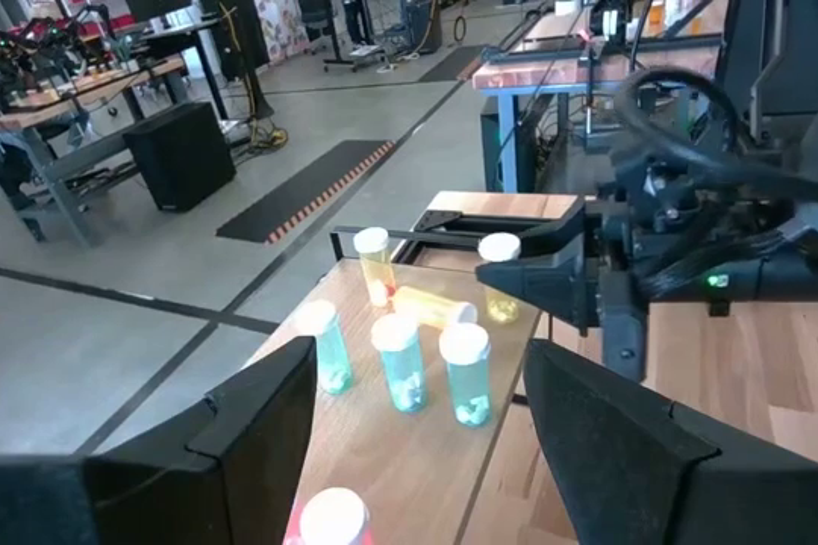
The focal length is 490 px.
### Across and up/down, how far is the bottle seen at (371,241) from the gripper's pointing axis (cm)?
2.2 to the left; 4.9 down

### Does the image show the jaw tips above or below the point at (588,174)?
below

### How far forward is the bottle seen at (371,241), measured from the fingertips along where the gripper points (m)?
0.271

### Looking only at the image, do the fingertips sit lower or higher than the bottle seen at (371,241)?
lower

